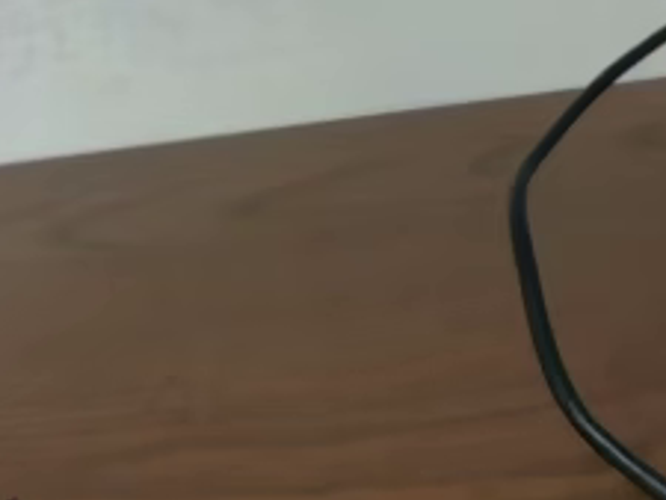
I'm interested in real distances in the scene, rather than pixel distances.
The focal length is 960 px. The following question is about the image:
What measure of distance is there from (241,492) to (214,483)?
1.3cm

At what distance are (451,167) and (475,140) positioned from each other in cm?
3.6

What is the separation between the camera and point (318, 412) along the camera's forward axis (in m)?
0.388

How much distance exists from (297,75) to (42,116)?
0.167 m

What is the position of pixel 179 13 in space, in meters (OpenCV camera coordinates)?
(-0.091, -0.145, 0.613)

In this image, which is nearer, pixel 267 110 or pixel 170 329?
pixel 170 329

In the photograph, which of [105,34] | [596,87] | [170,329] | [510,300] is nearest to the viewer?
[510,300]

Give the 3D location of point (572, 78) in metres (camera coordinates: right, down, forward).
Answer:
(0.156, -0.112, 0.607)

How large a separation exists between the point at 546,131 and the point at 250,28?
196 mm

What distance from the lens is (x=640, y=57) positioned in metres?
0.582

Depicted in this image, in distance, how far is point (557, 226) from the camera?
46.6cm

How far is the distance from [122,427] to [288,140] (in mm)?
265

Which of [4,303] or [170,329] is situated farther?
[4,303]

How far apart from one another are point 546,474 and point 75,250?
1.044 feet

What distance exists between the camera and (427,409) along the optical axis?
37.4cm

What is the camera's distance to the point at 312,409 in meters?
0.389

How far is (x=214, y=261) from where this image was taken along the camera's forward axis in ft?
1.677

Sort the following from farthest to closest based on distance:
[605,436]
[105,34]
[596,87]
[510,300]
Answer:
[105,34] → [596,87] → [510,300] → [605,436]

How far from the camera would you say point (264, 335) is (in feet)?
1.450

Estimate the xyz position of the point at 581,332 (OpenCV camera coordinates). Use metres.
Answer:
(0.104, 0.035, 0.391)

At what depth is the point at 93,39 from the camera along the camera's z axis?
2.059ft

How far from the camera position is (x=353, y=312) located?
1.451 ft

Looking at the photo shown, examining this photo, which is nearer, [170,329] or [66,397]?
[66,397]
